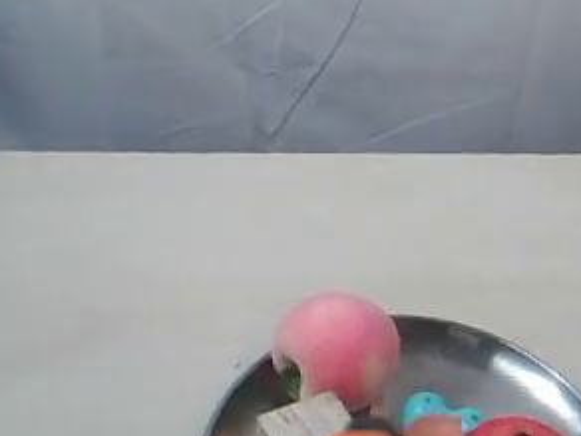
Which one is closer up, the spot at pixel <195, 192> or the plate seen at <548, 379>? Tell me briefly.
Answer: the plate seen at <548, 379>
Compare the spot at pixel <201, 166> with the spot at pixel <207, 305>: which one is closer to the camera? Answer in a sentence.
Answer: That's the spot at pixel <207, 305>.
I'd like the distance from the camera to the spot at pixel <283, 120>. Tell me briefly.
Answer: Close to 38.3 inches.
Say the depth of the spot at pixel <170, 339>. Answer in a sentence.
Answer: The camera is 26.4 inches from the spot at pixel <170, 339>.
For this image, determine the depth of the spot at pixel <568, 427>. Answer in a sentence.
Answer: The camera is 24.6 inches from the spot at pixel <568, 427>.
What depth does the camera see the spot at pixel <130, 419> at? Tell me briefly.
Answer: 24.3 inches, roughly.
